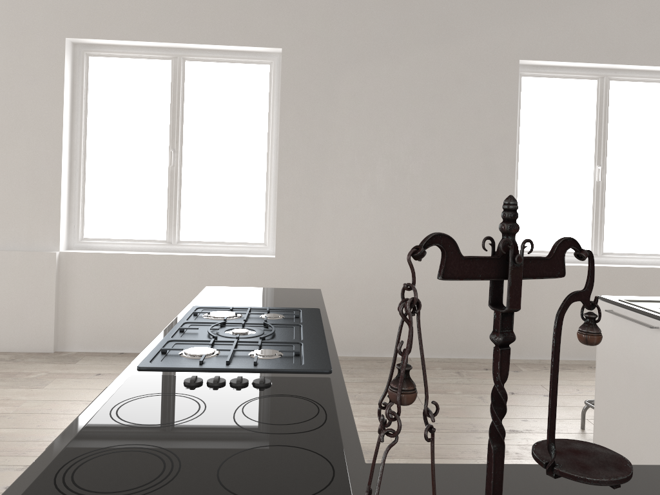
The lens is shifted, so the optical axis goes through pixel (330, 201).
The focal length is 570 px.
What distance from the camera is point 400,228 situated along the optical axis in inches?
193

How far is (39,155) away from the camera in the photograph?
4707 millimetres

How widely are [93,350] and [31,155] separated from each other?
1.70 metres

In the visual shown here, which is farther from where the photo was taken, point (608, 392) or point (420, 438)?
point (420, 438)

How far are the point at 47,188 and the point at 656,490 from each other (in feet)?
15.7

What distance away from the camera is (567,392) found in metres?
4.12

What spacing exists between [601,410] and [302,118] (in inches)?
121

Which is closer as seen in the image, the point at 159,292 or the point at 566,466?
the point at 566,466

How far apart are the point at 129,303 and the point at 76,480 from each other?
4078mm

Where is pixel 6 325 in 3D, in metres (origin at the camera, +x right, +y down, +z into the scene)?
(-2.64, 1.01, 4.65)

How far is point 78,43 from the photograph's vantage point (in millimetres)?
4876

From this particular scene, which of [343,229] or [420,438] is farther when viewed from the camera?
[343,229]

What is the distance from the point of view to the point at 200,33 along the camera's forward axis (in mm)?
4770

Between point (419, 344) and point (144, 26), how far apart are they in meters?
4.65

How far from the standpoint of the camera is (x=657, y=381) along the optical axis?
8.12ft

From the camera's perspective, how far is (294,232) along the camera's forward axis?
4.84m

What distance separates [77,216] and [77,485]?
437cm

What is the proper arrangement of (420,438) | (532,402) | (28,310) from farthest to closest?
(28,310) > (532,402) > (420,438)

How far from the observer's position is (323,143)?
484 cm

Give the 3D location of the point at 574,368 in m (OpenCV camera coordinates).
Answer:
(2.03, 1.38, 4.72)

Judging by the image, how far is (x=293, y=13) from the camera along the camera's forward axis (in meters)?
4.81

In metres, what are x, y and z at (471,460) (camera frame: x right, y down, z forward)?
(0.74, 1.35, 2.98)

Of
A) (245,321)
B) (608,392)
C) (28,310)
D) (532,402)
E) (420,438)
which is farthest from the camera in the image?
(28,310)
